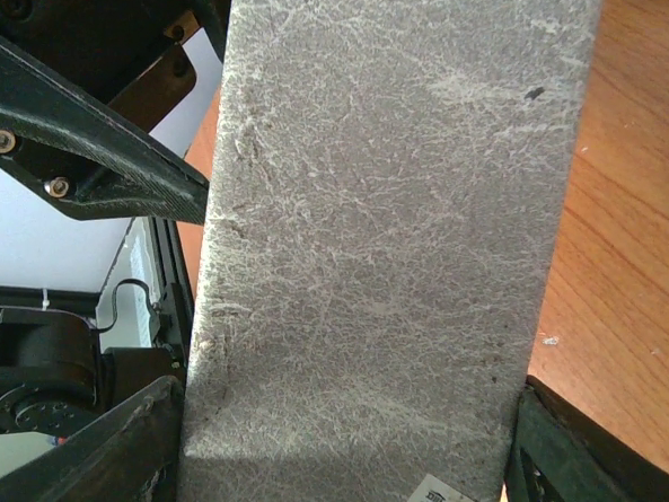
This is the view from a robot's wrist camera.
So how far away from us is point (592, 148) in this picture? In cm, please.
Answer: 16.7
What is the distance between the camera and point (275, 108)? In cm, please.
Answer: 7.8
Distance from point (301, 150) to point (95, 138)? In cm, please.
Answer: 5.1
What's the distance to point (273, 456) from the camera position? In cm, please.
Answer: 8.5
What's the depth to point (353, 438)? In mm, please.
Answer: 84
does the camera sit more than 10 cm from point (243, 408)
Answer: No.
